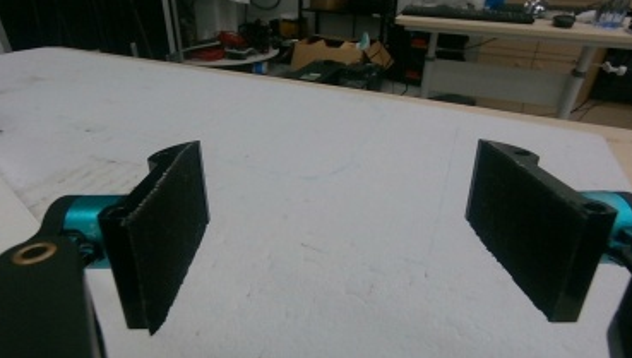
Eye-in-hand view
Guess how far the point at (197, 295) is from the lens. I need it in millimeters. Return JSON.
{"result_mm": 169}
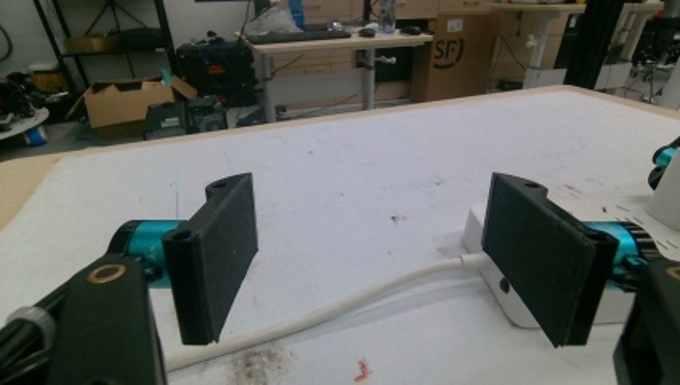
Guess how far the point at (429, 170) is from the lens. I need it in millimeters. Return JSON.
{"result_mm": 363}
